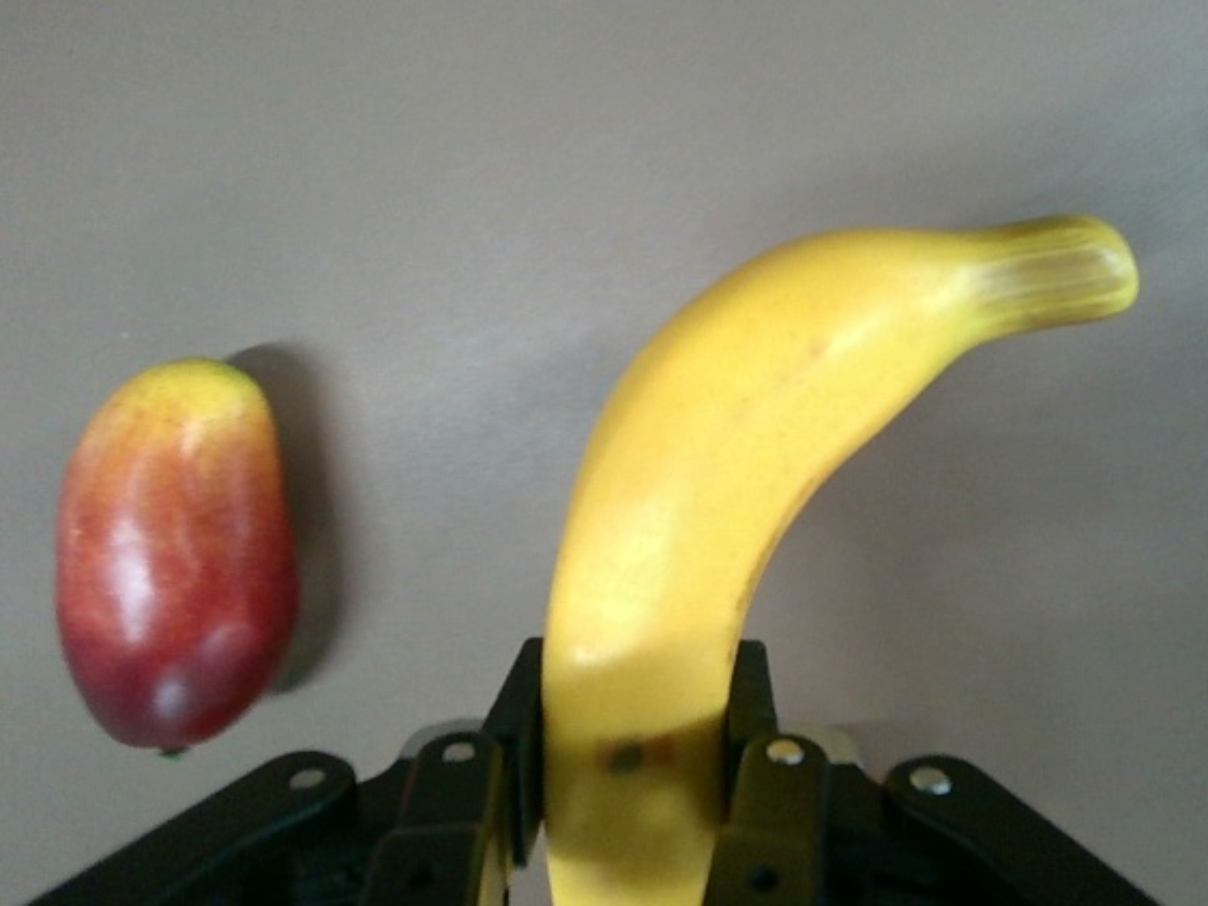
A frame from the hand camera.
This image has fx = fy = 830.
lens-to-red-and-yellow mango at (174, 554) distance (m): 0.23
the red-and-yellow mango at (174, 554) size along longest axis (m): 0.11
the yellow banana at (730, 456) range from camera (m): 0.12
